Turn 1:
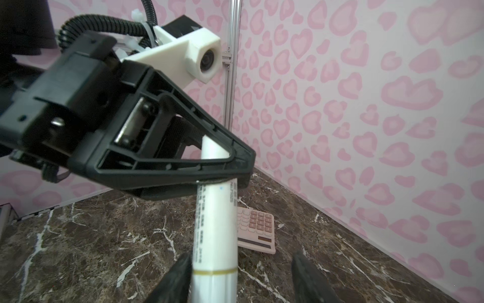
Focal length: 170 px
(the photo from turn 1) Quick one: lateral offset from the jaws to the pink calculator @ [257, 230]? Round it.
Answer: Best guess: 2 inches to the right.
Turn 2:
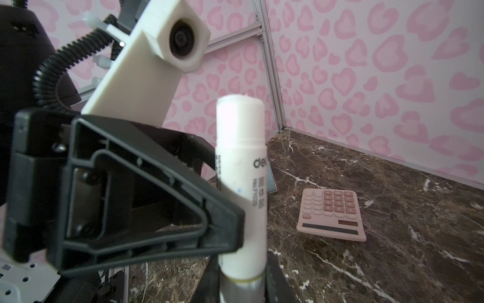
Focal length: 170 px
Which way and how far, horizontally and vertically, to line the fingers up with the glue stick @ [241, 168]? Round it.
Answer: You'd go 0 inches to the right and 2 inches up.
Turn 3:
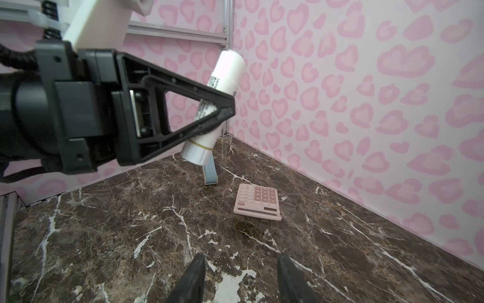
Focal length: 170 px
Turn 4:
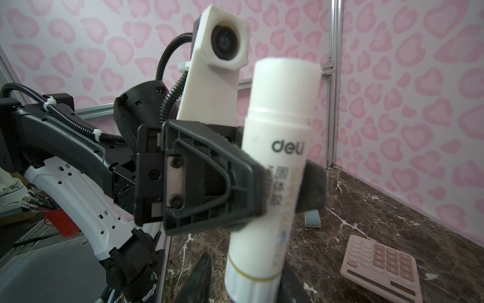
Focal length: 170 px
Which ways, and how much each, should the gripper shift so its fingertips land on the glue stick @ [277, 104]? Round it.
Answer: 1 inch to the right, 3 inches up and 0 inches back from the fingertips.
